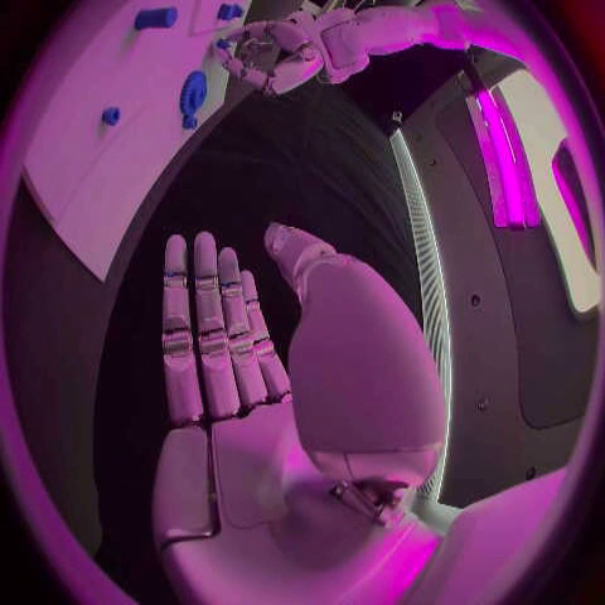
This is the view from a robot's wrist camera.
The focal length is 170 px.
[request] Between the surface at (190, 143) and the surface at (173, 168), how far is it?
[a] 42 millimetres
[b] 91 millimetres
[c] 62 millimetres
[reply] c
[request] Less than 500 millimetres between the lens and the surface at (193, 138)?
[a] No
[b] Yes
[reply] b
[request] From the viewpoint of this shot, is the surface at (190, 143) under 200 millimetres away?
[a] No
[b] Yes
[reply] a
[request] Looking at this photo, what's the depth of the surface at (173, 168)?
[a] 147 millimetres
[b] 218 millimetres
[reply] b
